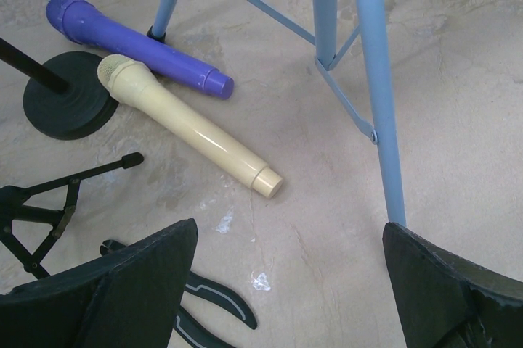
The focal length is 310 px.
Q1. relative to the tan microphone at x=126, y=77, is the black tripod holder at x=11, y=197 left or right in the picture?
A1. left

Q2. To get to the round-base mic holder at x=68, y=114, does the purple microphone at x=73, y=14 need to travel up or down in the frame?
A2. down

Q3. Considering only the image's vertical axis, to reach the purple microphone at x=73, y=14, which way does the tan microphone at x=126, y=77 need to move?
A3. up

